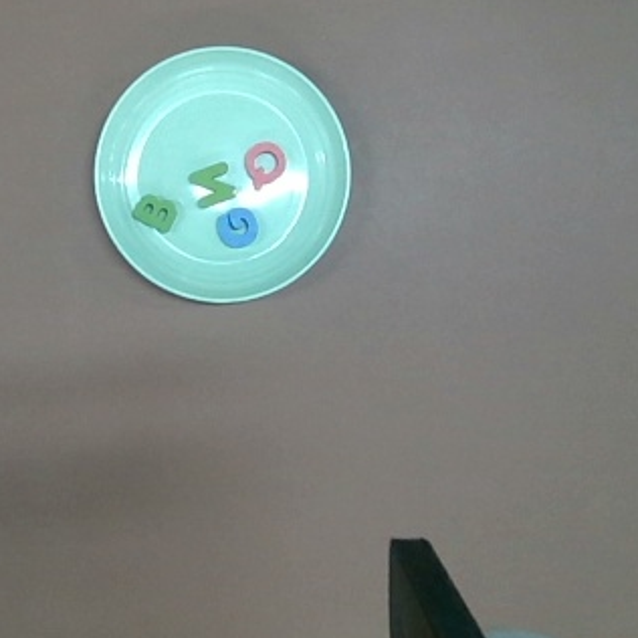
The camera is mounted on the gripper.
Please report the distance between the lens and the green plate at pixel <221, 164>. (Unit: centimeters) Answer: 62.3
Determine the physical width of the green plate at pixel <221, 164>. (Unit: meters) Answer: 0.197
